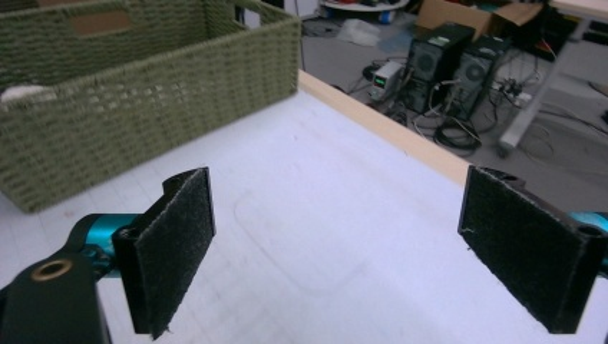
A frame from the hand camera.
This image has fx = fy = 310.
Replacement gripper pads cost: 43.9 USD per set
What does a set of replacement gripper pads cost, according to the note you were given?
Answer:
A set of replacement gripper pads costs 43.9 USD.
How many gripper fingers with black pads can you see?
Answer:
You can see two gripper fingers with black pads.
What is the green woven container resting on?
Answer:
The white tabletop
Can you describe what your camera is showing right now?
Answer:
Your two black-padded gripper fingers are open over a white tabletop with a green woven basket on it, and computer equipment and tangled cables lie on the grey floor beyond.
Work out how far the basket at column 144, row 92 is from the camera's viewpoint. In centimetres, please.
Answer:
Looks like 33.4cm.
